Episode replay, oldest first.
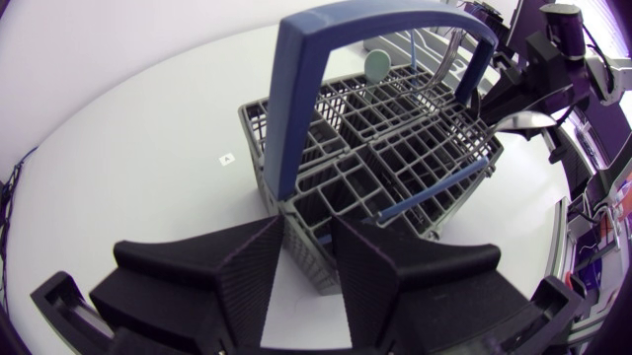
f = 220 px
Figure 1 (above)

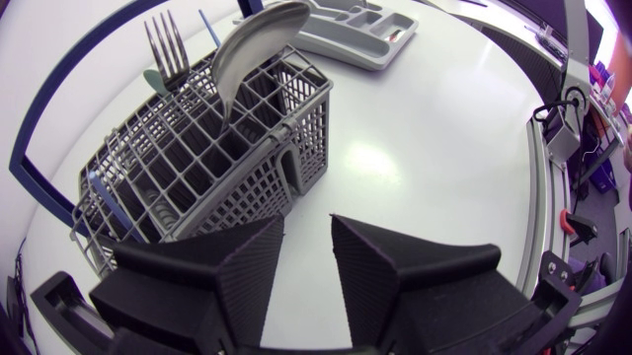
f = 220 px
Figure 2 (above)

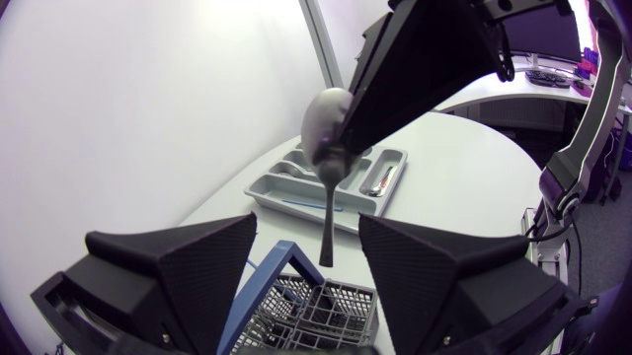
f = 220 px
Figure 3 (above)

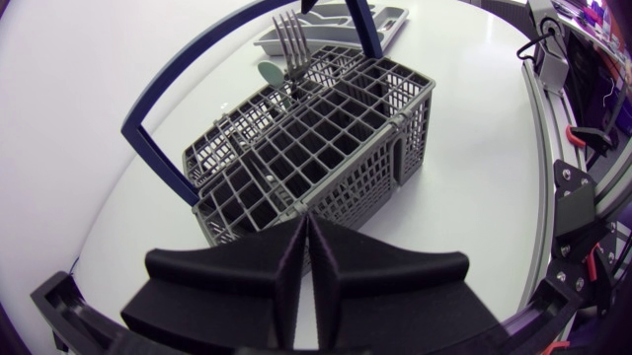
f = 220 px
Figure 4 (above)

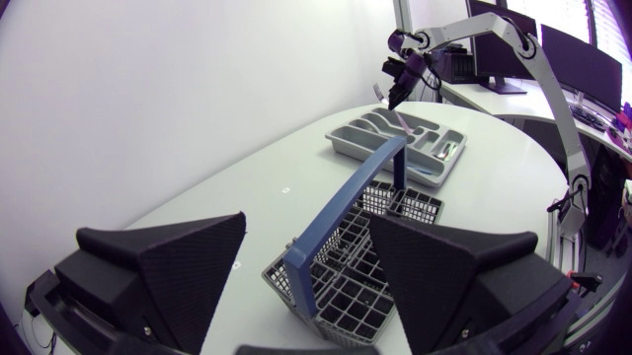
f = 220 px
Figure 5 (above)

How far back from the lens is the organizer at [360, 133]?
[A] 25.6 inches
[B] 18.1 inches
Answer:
A
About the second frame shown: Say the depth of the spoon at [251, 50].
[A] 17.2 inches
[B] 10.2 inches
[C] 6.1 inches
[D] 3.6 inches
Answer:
D
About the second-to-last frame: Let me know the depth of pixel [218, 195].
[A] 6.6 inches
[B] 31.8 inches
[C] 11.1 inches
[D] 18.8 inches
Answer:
A
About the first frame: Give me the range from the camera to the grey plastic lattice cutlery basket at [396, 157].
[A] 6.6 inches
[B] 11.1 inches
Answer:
A
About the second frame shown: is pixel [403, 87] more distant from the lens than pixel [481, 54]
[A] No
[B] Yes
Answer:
A
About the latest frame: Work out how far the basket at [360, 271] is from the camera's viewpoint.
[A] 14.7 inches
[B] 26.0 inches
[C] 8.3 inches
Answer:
C
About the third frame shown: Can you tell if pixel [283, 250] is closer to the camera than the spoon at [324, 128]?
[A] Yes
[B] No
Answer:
B
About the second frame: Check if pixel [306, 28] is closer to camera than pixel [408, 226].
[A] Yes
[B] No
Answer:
B
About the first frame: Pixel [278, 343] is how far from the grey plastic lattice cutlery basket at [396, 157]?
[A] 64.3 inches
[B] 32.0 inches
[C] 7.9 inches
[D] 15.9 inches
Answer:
C
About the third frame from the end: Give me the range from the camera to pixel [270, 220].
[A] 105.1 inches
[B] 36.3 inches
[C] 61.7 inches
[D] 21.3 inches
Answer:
D
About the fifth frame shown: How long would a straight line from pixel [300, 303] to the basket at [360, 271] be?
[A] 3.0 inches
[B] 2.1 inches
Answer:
A
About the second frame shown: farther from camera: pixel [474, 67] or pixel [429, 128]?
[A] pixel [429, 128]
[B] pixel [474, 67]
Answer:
B
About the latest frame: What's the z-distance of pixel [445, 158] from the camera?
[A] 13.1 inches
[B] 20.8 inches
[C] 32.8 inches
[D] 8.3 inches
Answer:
B
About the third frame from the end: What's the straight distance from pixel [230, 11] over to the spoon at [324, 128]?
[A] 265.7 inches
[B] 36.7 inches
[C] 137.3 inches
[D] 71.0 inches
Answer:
B
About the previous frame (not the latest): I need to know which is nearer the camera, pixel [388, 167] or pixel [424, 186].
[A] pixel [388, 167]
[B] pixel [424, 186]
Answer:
A
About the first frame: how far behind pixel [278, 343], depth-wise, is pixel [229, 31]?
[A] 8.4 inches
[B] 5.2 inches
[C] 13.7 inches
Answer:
C
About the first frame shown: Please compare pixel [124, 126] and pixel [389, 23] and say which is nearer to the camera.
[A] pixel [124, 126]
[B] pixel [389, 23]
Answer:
B
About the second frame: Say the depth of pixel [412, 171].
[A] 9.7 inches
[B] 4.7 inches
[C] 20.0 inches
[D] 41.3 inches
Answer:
A
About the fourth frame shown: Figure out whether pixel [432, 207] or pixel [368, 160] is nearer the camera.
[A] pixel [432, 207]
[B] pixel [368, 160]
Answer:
B
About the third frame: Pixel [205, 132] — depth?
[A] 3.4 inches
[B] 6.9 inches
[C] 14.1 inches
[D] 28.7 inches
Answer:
D
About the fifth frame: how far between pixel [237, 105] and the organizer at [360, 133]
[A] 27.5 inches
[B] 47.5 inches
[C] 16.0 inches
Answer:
C
